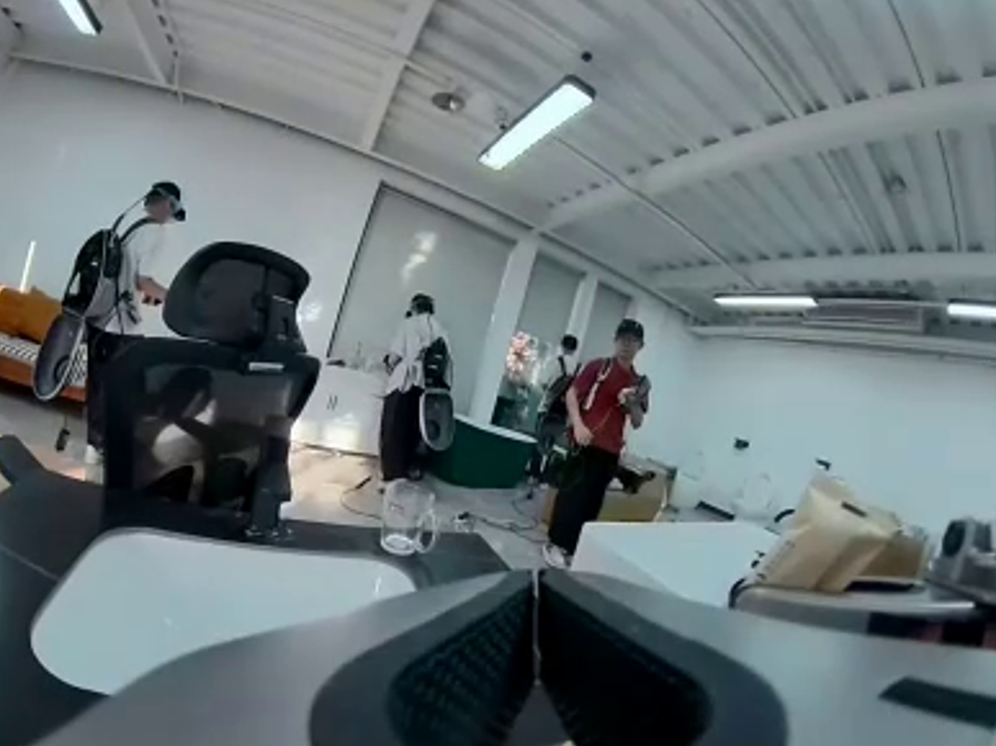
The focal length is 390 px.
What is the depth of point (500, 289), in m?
4.203
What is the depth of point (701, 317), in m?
4.996
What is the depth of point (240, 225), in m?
2.688
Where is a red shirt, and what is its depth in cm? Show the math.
Pixel: (603, 415)
Opposite edges: (591, 442), (611, 359)
Span in the image = sqrt((611 - 591)^2 + (442 - 359)^2) = 85 px
Actual span ≈ 51.5 cm
Distance from the camera = focal length * actual span / span in the image = 390 * 51.5 / 85 = 236.3 cm
